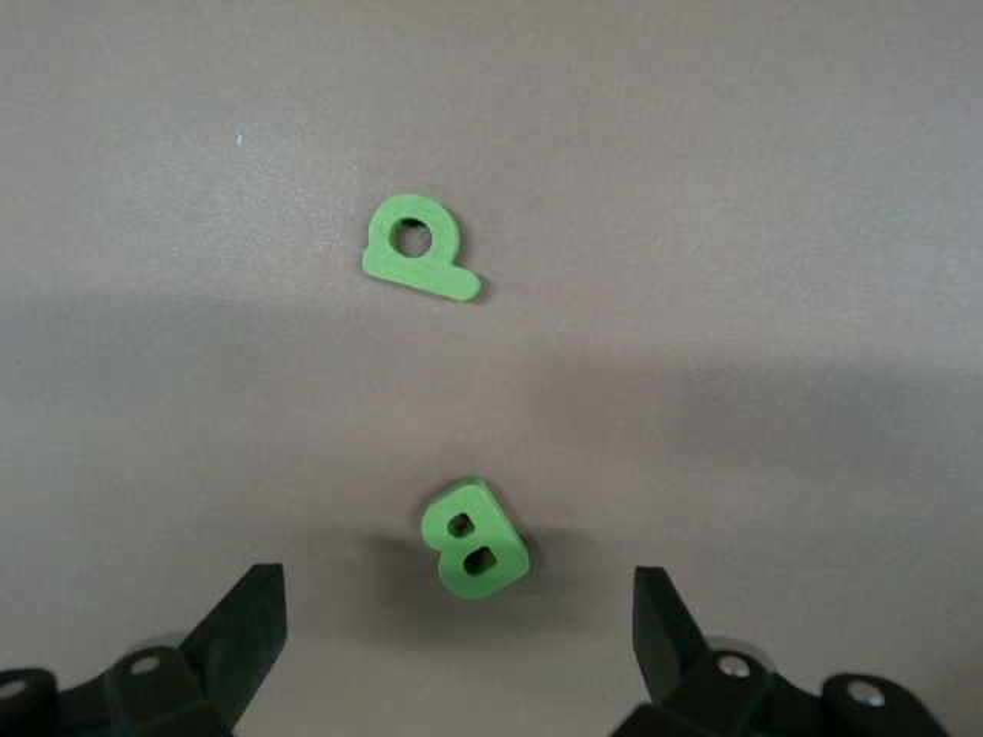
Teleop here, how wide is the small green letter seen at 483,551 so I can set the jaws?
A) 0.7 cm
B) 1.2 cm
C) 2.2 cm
C) 2.2 cm

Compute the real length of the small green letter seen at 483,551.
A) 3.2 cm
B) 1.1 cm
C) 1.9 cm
A) 3.2 cm

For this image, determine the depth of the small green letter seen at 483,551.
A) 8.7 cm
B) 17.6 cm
B) 17.6 cm

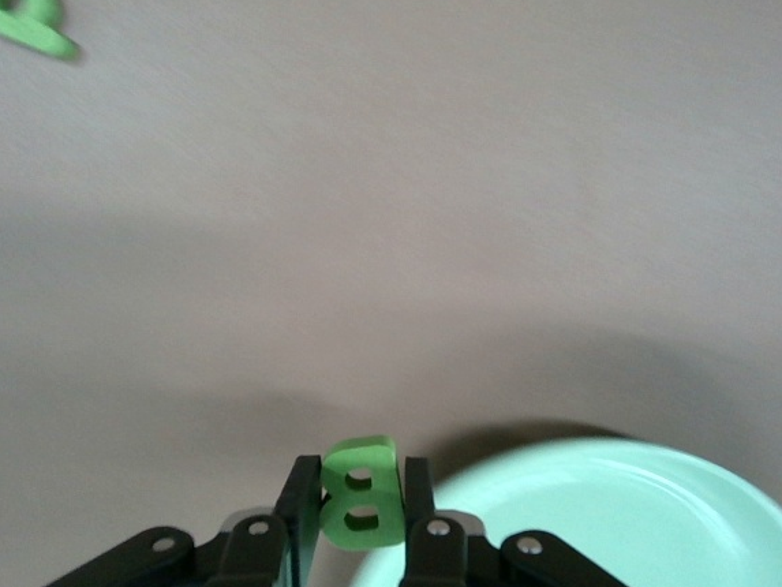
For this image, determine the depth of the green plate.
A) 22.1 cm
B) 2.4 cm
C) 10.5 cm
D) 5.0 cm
A) 22.1 cm

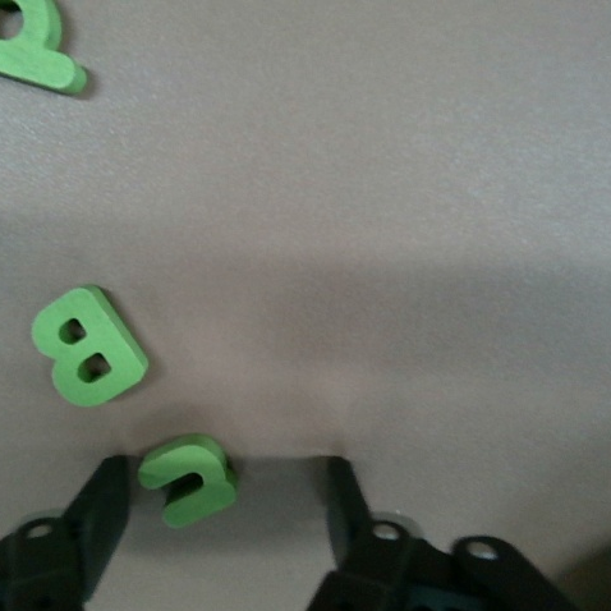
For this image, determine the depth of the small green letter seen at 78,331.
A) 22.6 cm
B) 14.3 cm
B) 14.3 cm

